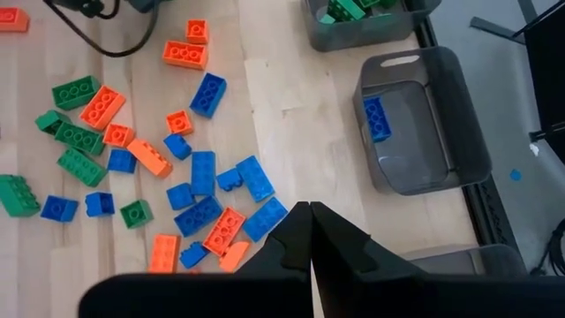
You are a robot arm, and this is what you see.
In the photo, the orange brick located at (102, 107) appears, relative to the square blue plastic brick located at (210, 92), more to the left.
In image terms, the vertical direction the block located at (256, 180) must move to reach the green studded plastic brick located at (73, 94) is up.
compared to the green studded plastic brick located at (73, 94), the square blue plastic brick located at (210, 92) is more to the right in this shot.
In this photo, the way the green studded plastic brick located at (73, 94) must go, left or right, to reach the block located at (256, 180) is right.
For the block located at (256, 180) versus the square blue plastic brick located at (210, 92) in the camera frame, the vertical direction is down.
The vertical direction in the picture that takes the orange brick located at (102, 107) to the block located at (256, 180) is down.
